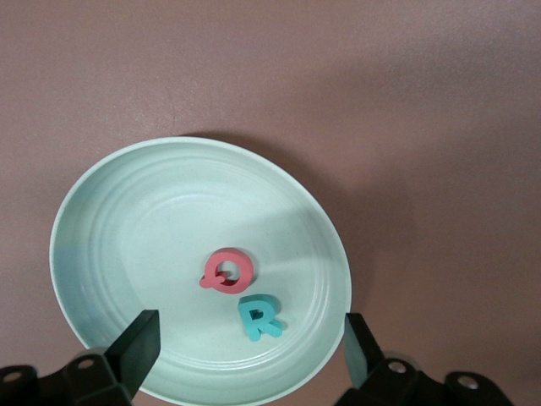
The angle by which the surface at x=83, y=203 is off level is 61°.
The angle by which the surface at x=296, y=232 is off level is 11°.
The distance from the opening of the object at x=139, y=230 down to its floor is 2.5cm.
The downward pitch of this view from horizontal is 72°.
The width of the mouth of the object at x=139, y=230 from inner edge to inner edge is 19.0cm.
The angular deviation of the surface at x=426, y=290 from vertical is 90°.
